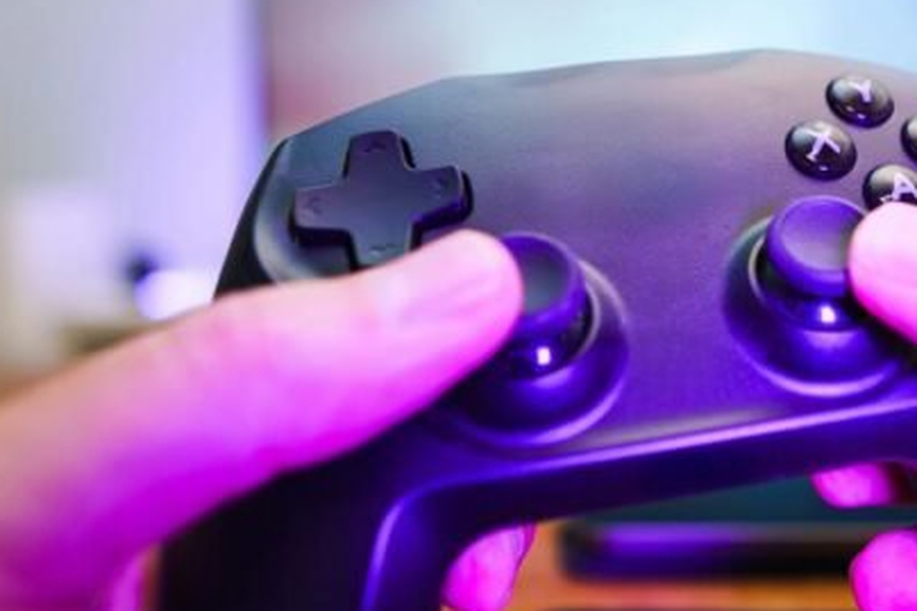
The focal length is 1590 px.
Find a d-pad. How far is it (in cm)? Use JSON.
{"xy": [380, 201], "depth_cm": 23.7}
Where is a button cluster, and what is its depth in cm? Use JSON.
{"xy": [875, 112], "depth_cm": 26.1}
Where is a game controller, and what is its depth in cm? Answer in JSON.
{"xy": [618, 407], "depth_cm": 22.1}
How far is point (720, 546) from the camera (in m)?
0.37
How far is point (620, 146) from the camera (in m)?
0.25
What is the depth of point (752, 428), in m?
0.22
